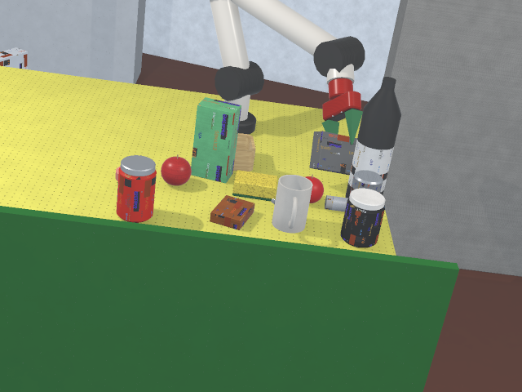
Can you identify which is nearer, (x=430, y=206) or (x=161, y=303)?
(x=161, y=303)

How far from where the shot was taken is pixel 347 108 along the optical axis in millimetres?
1986

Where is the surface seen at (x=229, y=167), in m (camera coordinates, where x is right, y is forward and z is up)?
(-0.076, 1.940, 0.068)

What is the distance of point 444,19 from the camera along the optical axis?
2.864 meters

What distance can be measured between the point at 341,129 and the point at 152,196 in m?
0.799

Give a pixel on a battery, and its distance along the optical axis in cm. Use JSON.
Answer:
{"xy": [335, 203], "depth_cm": 187.7}

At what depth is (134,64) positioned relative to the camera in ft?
14.888

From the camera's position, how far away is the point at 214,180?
76.63 inches

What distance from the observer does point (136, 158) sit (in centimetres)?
171.4

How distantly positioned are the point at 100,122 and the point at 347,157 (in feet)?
2.210

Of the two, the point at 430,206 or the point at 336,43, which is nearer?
the point at 336,43

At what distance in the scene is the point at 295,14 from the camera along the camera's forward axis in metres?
2.068

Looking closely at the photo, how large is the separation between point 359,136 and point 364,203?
0.750ft

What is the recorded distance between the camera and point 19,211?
1302 mm

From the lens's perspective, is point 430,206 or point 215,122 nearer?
point 215,122

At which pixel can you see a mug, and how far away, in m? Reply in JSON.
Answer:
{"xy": [292, 203], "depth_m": 1.743}

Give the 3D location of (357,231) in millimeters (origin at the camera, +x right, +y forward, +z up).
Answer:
(208, 1738, -76)

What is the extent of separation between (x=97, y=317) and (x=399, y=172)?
1970 millimetres

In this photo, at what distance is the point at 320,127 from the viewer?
233.0cm
